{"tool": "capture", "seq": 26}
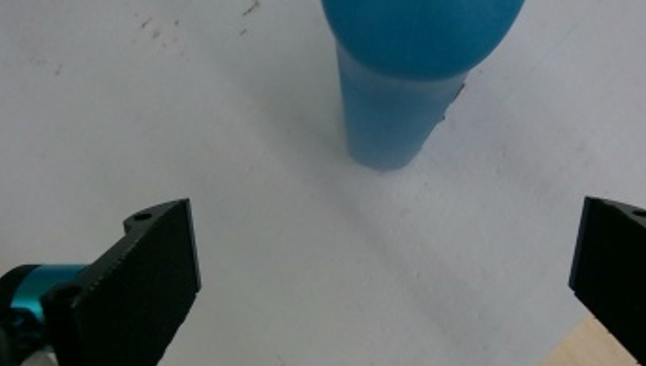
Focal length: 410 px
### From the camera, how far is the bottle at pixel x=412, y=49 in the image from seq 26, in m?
0.090 m

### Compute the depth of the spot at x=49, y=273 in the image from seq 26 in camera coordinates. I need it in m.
0.075 m

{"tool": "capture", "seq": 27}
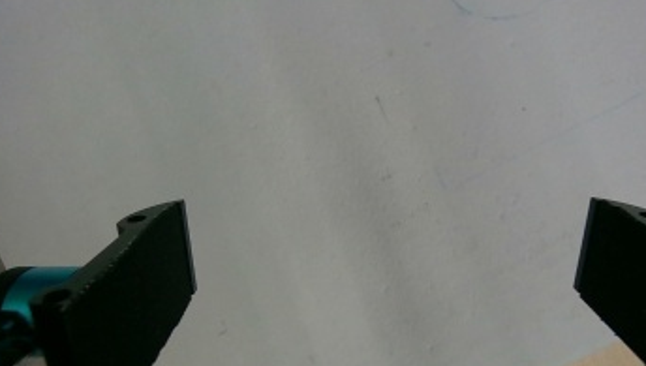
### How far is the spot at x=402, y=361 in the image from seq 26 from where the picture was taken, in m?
0.234 m

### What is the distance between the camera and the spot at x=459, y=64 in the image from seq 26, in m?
0.093 m

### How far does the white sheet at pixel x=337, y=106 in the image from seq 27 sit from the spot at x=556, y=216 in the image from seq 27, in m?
0.141 m

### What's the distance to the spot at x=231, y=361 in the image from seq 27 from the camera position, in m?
0.235 m

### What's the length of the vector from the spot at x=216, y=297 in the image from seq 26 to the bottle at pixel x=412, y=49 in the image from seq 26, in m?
0.203 m

